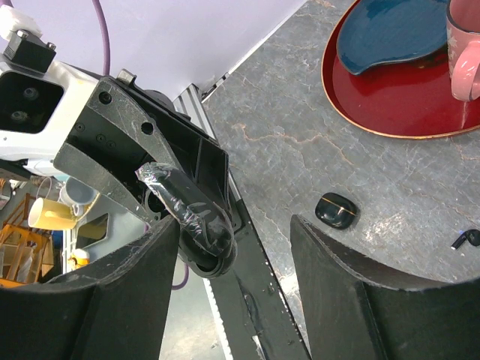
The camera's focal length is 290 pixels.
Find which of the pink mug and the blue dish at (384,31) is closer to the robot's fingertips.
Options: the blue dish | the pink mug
the pink mug
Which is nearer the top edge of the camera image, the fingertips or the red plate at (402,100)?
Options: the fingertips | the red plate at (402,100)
the red plate at (402,100)
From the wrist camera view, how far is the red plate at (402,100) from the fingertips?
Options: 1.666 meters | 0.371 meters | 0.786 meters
0.371 meters
